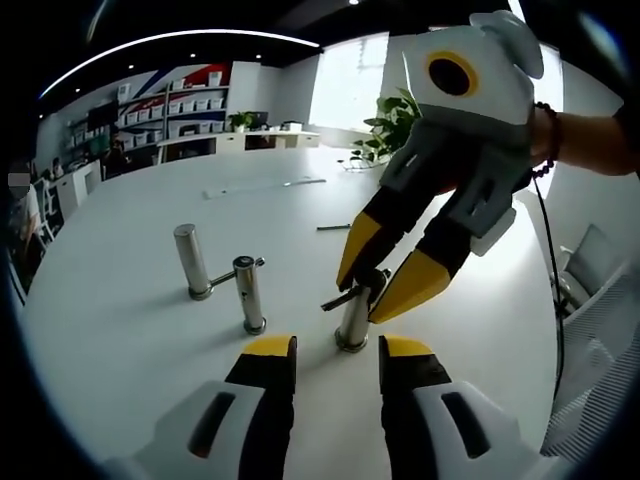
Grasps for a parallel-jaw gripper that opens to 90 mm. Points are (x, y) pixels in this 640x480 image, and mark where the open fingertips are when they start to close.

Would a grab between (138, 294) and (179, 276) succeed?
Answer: No

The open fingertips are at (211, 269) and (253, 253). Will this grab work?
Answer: No

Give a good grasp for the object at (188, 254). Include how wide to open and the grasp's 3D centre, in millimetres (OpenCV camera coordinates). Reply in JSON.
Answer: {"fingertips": [[172, 269], [211, 253]], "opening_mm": 39, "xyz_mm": [-118, 14, 148]}

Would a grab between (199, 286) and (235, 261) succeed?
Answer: No

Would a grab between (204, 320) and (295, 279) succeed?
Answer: Yes

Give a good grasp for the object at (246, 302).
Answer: [[214, 302], [282, 293]]

